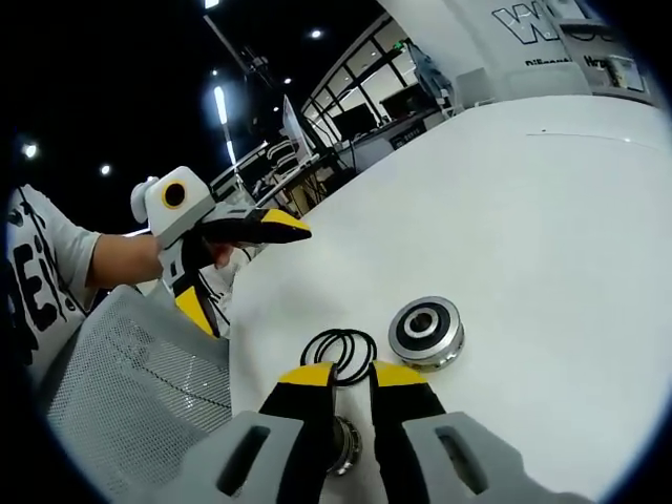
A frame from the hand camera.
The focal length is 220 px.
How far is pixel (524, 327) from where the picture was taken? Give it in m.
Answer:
0.086 meters.
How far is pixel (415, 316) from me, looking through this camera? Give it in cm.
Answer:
11.7 centimeters.
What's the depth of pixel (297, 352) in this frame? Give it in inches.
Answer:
7.0 inches.
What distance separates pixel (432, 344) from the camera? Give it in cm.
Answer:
10.0 centimeters.
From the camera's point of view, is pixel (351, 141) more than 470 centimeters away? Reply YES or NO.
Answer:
NO.
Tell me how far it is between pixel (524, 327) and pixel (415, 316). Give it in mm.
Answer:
65 millimeters.
